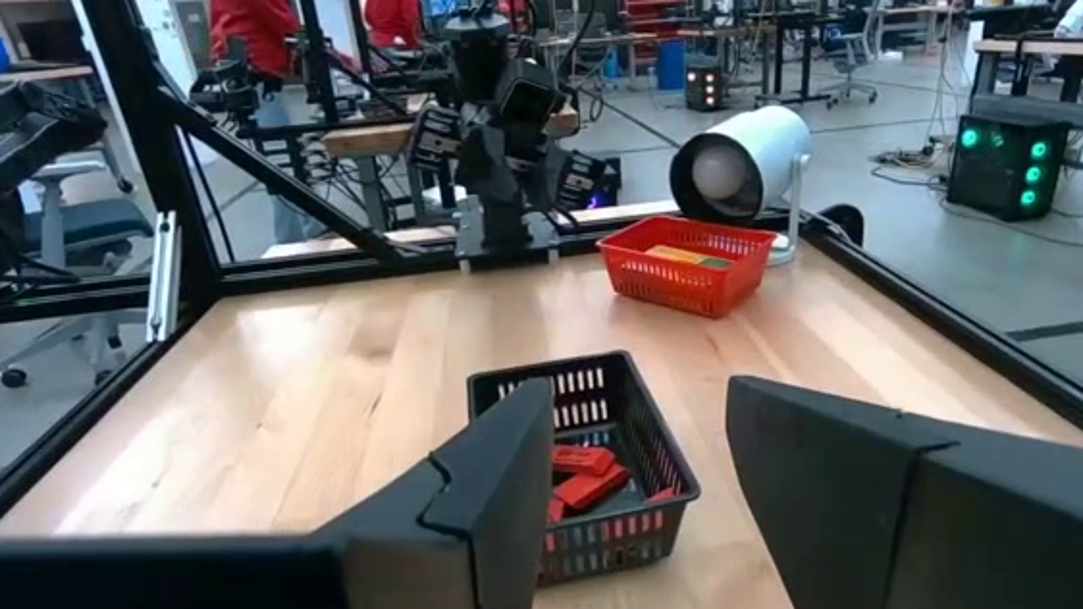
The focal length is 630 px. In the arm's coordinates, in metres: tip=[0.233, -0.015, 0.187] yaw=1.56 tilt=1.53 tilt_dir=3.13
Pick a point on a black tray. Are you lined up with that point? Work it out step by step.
Black tray: pixel (611, 532)
Spot straight below the gripper: below the image
Error right in the image ≈ -0.012 m
Error up in the image ≈ 0.147 m
Image right, in the arm's axes = (cos(yaw), sin(yaw)) = (cos(1.56), sin(1.56)) = (0.011, 1.000)
Image up, in the arm's axes = (-sin(yaw), cos(yaw)) = (-1.000, 0.011)
Move = error right × image right + error up × image up = -0.012 × (0.011, 1.000) + 0.147 × (-1.000, 0.011) = (-0.147, -0.010) m
Target = tip + move = (0.233, -0.015) + (-0.147, -0.010) = (0.086, -0.025) m
Length of the move = √((-0.147)² + (-0.010)²) = 0.147 m
Lined up (within 0.02 m)? 0.147 ≥ 0.02, so no
